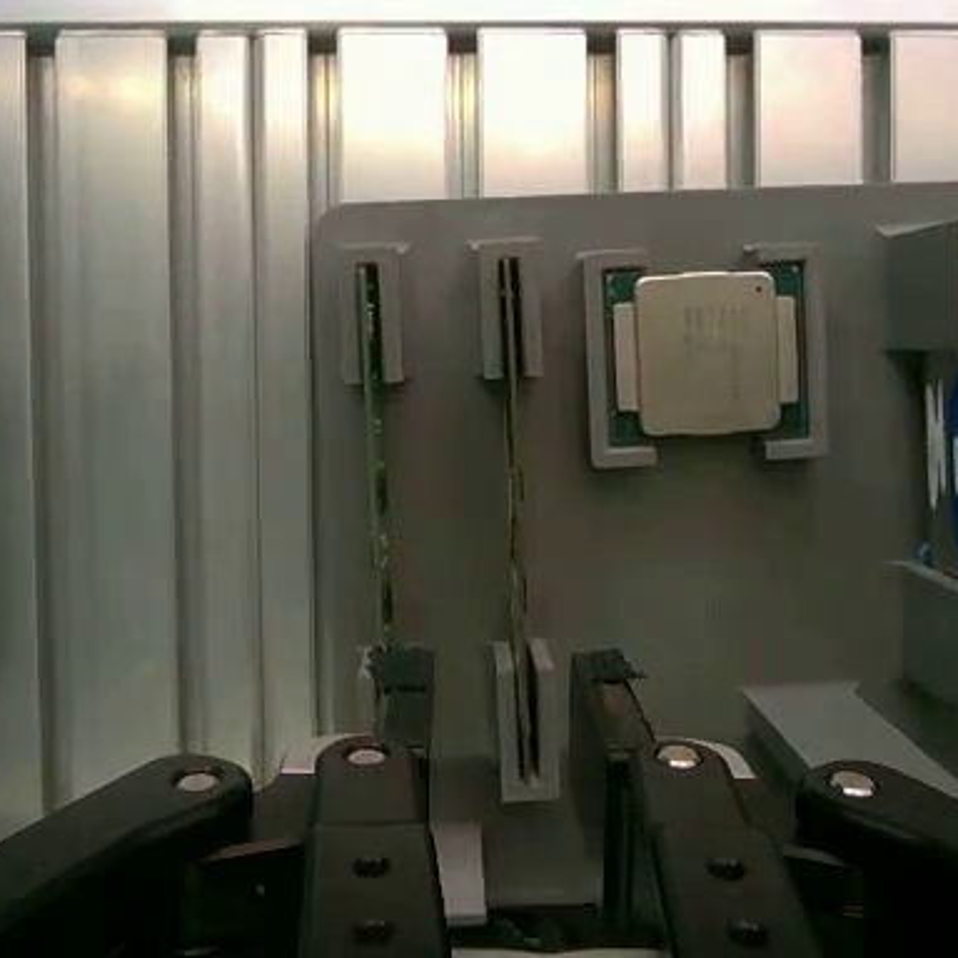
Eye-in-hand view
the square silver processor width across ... 1.5 inches
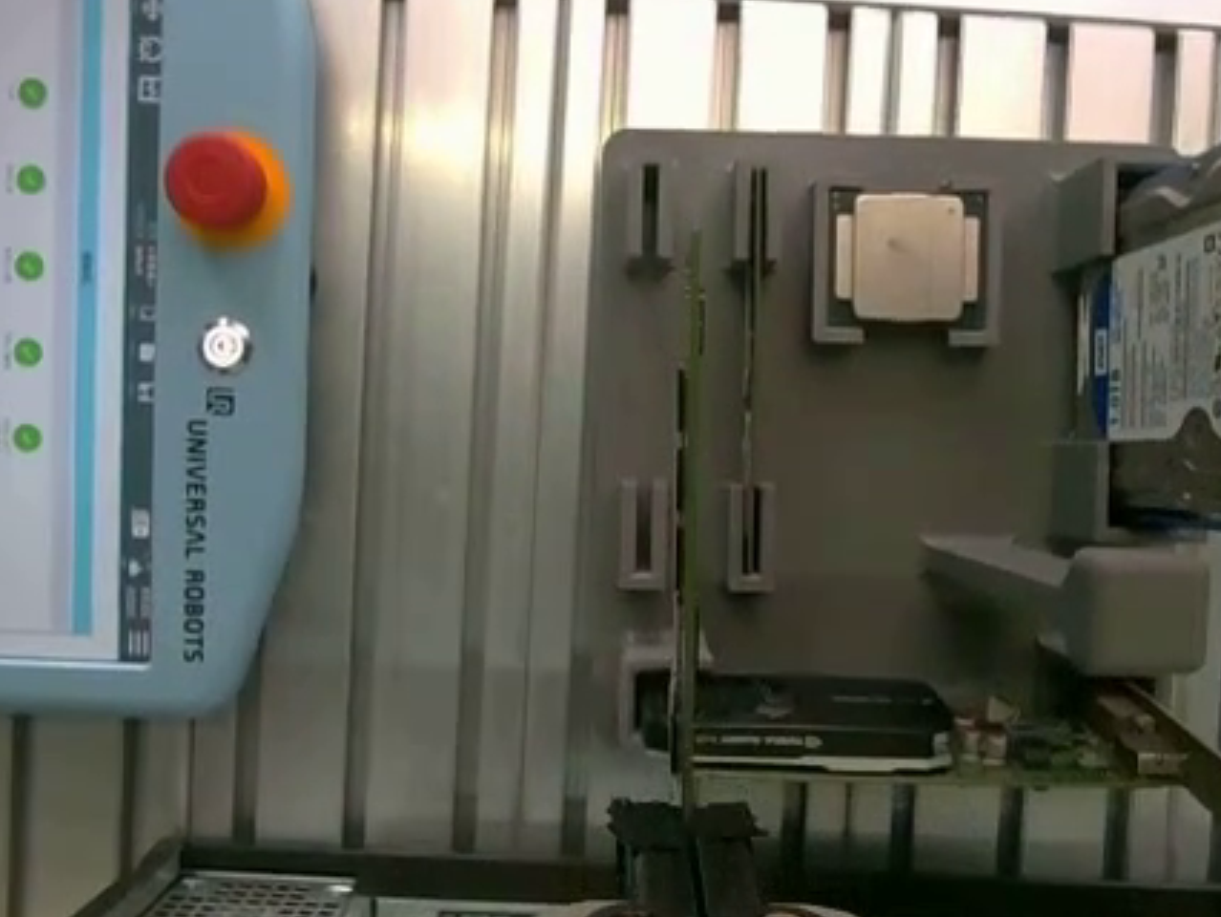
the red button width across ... 1.2 inches
